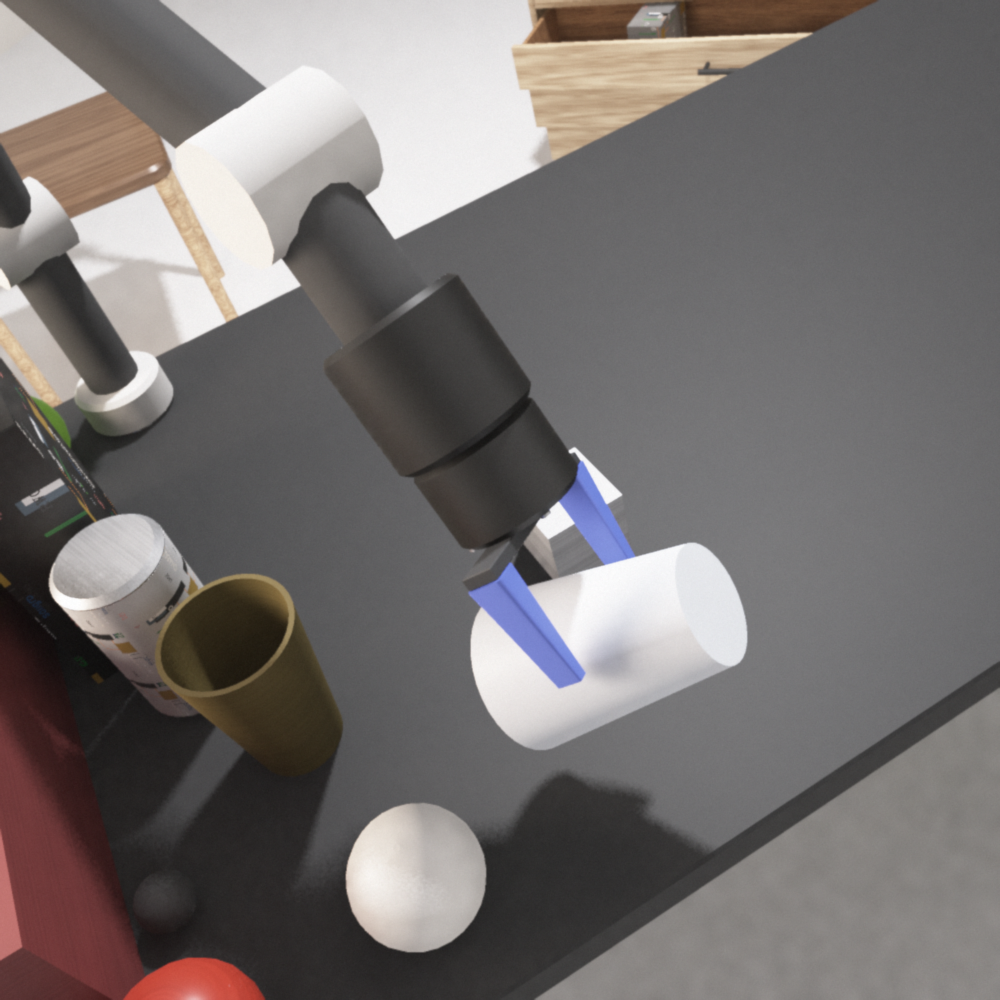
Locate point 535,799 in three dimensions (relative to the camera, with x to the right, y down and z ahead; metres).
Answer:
(0.019, 0.158, 0.526)

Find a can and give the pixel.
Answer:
(126, 596)

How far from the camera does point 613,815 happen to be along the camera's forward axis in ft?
1.676

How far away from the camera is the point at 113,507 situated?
744 millimetres

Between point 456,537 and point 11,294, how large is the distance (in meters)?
2.427

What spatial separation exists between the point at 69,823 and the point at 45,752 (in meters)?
0.045

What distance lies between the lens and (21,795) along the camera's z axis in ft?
1.586

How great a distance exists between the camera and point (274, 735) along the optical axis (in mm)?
523

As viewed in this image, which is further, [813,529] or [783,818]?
[813,529]

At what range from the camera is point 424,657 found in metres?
0.601

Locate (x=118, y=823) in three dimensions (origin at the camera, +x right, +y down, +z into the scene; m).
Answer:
(-0.219, 0.185, 0.570)

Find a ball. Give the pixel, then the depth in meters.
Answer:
[416, 877], 0.446 meters

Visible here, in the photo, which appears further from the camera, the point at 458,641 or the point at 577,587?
the point at 458,641

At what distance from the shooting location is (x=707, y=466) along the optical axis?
0.653 m

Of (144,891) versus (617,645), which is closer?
(617,645)

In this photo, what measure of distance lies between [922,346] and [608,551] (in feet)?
1.131

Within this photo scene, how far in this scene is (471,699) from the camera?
57.5cm

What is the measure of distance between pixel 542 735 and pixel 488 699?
0.030 metres

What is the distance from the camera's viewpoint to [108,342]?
76.8 centimetres
